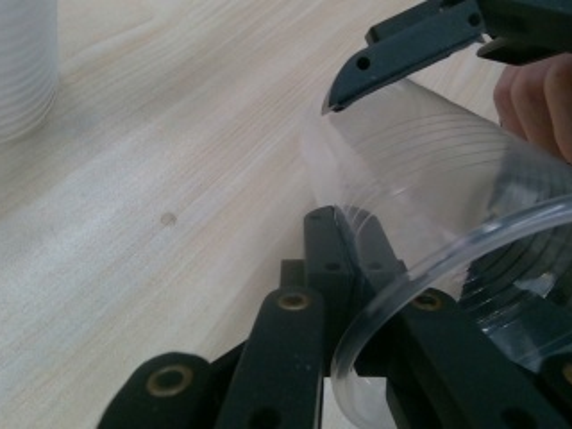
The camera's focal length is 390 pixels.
- whether pixel (365, 301) is farther from the viewer than pixel (292, 213)
= nope
- Quick one: depth of pixel (93, 88)? In inches, please. A rough figure will do. Number only.
= 7
- Along the viewing direction, how far away is pixel (202, 201)? In inches, please. A rough figure will do. Number only.
= 7
- What is the depth value of pixel (558, 206)? In inches, please. A rough figure will do. Number only.
= 3
- From the camera's point of view, is pixel (406, 347) or pixel (84, 86) farther away?
= pixel (84, 86)
- How far does pixel (93, 88) sit from pixel (365, 301)? In inches, please. A rough figure will do. Number only.
= 6
- How far is it from pixel (406, 347) over to pixel (202, 201)? In inches, please. A rough figure will do. Number only.
= 5
